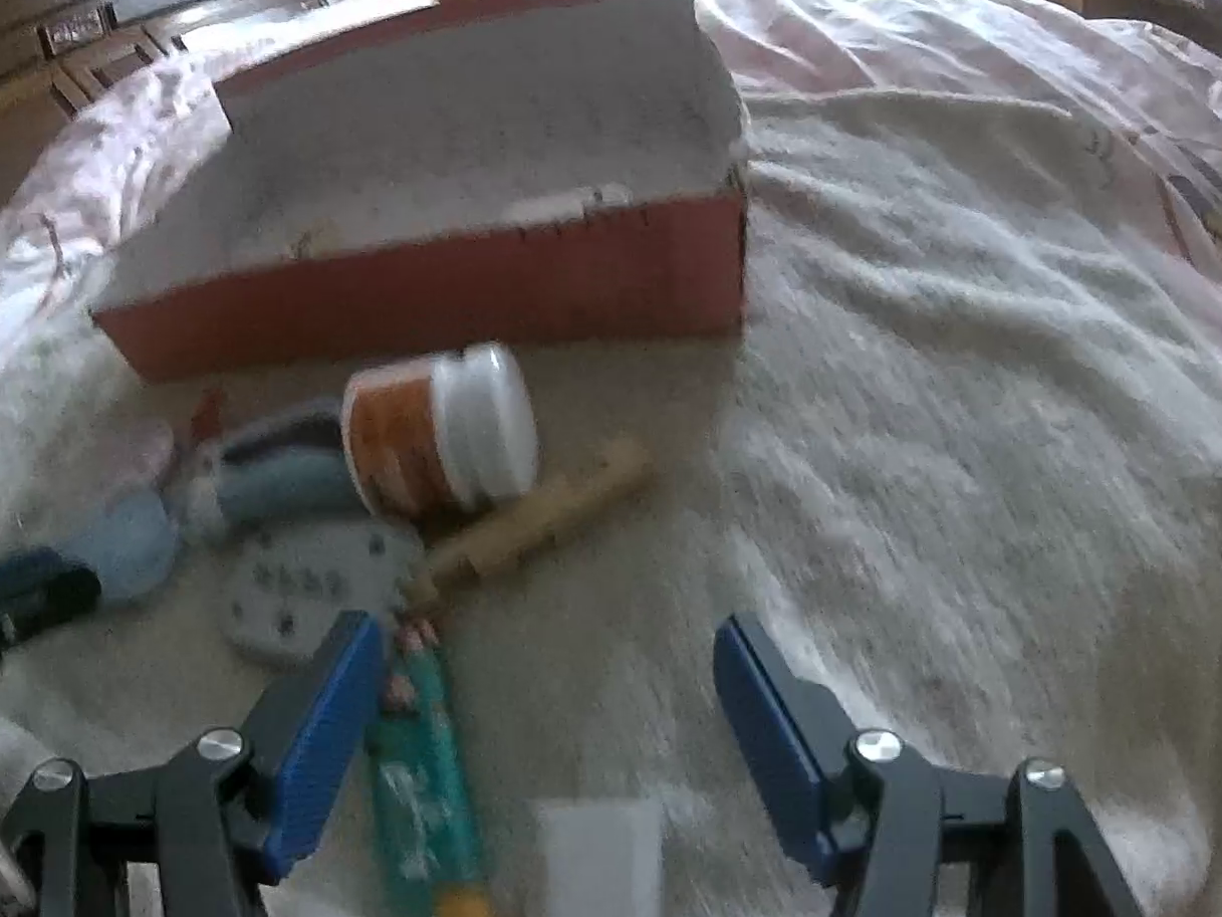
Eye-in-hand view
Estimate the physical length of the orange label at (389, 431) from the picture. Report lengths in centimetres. 3.9 cm
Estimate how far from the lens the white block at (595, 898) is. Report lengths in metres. 0.089 m
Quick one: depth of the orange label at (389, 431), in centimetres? 14.8 cm
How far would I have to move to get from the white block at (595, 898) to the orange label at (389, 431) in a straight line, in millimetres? 113 mm
